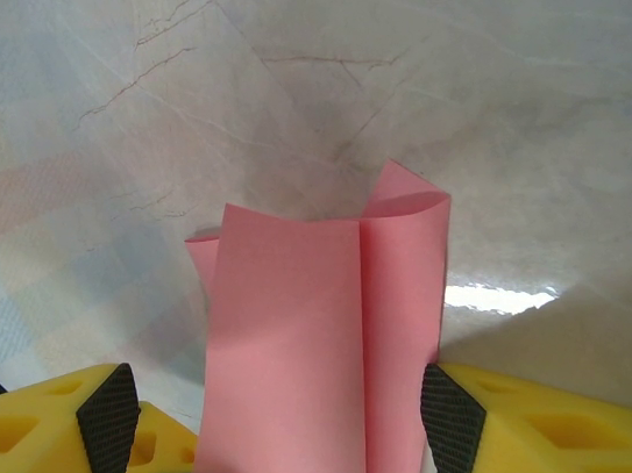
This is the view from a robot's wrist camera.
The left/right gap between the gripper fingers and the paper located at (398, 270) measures 2.1 centimeters to the right.
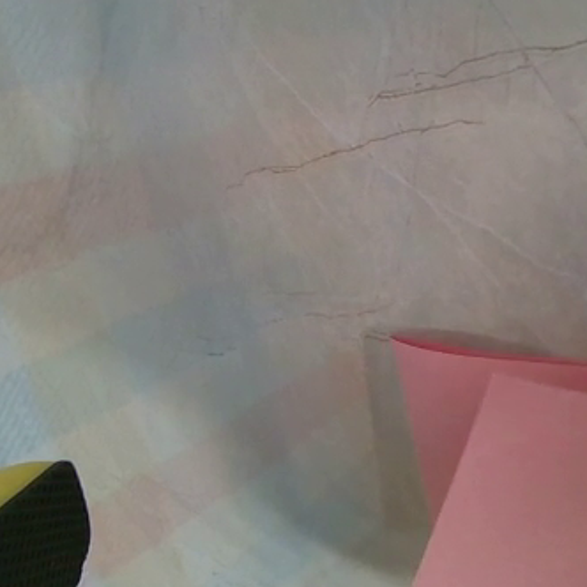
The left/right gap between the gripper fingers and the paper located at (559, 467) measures 2.4 centimeters to the right.
